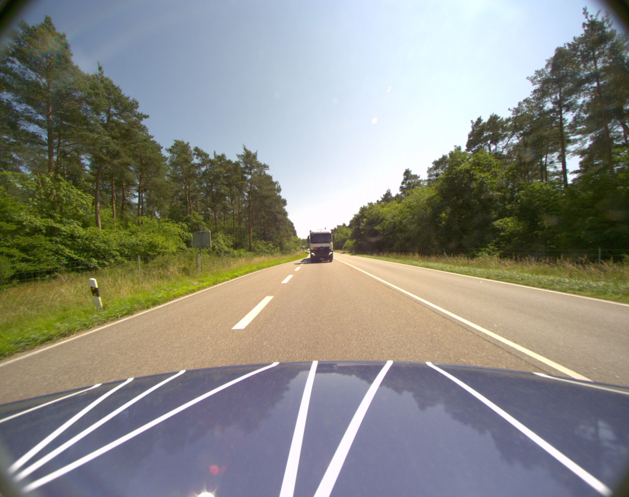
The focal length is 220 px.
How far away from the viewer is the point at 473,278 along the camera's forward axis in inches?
391

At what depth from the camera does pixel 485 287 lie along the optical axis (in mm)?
7984

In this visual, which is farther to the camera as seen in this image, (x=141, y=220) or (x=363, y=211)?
(x=363, y=211)

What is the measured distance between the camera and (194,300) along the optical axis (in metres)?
7.98

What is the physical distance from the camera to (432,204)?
85.2 feet

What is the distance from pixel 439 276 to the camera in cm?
1107

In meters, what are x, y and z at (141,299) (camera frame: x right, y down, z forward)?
(-6.22, 1.71, 7.87)

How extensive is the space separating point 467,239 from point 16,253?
34.0 metres

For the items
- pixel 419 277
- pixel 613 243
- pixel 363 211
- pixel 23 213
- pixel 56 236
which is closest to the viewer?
pixel 419 277

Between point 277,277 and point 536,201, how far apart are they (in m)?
23.7

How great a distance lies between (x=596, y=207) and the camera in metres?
12.4

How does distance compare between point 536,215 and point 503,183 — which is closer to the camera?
point 536,215

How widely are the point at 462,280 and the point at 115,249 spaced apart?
82.8 feet

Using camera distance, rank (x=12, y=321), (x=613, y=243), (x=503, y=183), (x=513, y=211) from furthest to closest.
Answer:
(x=503, y=183)
(x=513, y=211)
(x=613, y=243)
(x=12, y=321)

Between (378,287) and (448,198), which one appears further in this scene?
(448,198)

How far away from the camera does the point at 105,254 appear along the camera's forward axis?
18.5m

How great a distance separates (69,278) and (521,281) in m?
24.3

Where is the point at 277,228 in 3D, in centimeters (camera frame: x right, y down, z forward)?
(-947, -560, 5436)

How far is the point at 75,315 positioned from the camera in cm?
560

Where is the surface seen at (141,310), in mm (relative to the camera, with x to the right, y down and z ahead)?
(-4959, 1705, 6288)

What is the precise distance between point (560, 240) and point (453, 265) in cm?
772

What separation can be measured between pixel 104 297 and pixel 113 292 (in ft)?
1.13

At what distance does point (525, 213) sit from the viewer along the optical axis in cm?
1903
